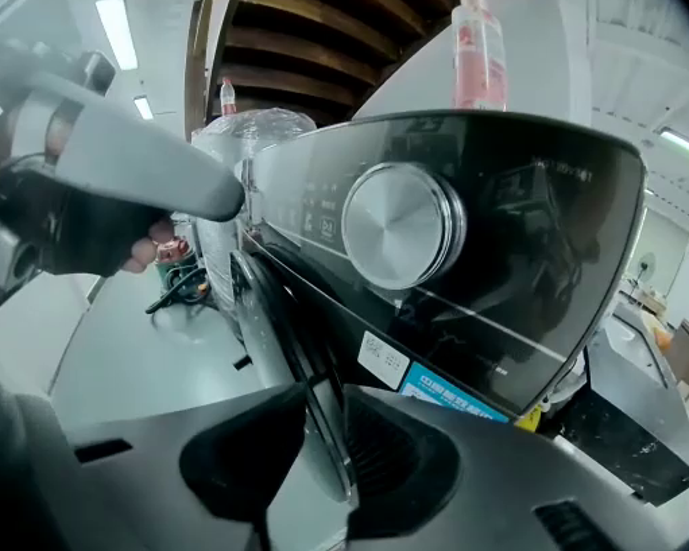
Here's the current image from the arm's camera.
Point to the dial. [401, 225]
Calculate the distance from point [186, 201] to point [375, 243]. 9.2 cm.
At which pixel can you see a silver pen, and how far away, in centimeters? The camera can't see the silver pen from here.
